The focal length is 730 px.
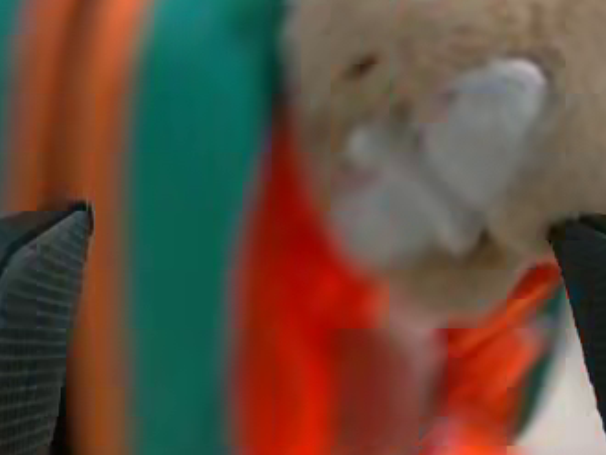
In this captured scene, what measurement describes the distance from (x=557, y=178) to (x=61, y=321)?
7.2 cm

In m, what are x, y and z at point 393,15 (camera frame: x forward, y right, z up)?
(0.114, 0.014, 0.034)

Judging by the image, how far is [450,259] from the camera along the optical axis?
12.3 centimetres

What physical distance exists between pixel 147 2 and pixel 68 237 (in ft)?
0.172

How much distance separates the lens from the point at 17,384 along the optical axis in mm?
74

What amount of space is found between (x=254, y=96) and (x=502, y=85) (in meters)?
0.046

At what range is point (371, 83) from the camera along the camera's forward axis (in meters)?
0.119

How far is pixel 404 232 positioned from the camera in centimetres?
12.3

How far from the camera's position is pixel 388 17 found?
0.376ft

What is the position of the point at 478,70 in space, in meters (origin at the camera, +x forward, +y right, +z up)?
(0.107, 0.026, 0.023)

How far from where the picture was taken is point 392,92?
11.6 cm

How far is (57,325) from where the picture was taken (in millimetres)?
89

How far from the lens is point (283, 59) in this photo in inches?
5.26

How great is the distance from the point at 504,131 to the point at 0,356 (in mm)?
75

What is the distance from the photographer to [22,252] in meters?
0.077

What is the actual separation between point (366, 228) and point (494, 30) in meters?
0.040

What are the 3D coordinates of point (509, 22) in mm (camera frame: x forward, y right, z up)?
(104, 30, 30)
